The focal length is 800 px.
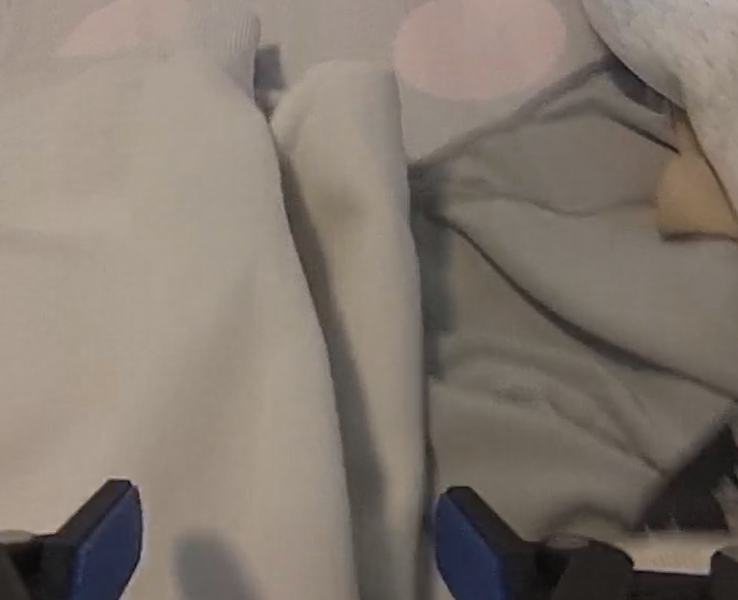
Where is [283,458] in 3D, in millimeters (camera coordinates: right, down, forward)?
(-21, 40, 199)

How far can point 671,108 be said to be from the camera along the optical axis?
0.27m

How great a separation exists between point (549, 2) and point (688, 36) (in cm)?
10.1

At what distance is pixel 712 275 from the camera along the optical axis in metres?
0.22

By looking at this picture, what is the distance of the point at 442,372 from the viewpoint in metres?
0.23

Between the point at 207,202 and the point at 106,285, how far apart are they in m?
0.05

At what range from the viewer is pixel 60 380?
0.793ft

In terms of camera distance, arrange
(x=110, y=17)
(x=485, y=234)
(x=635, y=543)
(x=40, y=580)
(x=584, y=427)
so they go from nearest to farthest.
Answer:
(x=40, y=580) < (x=635, y=543) < (x=584, y=427) < (x=485, y=234) < (x=110, y=17)

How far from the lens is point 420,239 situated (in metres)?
0.27

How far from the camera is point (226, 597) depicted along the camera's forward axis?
185 mm

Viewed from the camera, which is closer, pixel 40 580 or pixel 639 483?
pixel 40 580

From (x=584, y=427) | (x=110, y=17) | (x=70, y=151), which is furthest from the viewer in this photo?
(x=110, y=17)

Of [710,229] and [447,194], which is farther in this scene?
[447,194]

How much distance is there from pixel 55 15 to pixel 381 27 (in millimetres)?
189

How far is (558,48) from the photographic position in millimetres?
309

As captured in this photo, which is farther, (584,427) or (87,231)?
(87,231)

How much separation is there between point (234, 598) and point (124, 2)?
0.32m

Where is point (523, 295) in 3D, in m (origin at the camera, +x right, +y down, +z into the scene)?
(0.048, -0.002, 0.247)

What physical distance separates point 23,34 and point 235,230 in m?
0.25

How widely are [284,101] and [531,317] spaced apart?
0.330 ft

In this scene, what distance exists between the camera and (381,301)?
0.22m

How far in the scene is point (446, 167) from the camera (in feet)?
0.92

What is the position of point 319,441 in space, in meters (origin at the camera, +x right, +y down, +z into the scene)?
(-0.012, 0.035, 0.198)
